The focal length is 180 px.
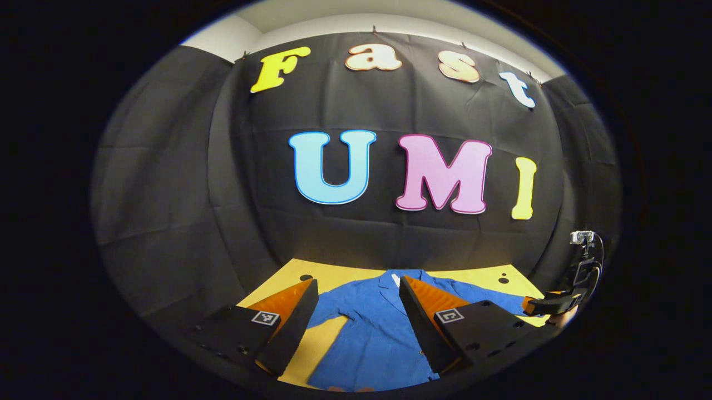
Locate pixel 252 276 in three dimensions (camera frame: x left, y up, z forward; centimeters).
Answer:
(57.1, -45.2, 78.7)

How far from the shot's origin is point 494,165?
54.0 cm

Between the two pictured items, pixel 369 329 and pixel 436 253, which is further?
pixel 436 253

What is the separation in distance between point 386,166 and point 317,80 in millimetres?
530

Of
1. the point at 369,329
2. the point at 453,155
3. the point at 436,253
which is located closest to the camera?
the point at 369,329

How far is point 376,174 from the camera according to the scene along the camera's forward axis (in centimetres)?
65.0

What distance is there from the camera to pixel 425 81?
0.51 m

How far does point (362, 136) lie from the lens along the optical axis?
61.6 centimetres

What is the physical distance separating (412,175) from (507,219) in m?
0.51

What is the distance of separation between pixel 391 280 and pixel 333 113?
0.78 metres

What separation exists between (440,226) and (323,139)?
605mm

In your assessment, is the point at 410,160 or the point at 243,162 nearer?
the point at 410,160

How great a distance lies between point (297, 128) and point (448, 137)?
59.7 cm

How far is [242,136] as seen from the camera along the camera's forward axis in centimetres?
70.4

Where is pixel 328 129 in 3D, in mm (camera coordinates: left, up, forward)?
(109, 333, 632)

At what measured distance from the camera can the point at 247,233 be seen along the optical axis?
791 mm

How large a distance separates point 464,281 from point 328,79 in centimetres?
111.6

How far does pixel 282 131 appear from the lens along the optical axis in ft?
2.18

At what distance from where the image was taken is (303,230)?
77.4cm

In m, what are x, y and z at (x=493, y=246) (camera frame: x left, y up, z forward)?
(-0.630, -0.218, 0.621)

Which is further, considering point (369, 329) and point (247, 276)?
point (247, 276)

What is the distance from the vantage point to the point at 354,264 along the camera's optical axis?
0.78 metres

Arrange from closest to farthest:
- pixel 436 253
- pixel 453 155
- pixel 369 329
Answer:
pixel 369 329
pixel 453 155
pixel 436 253
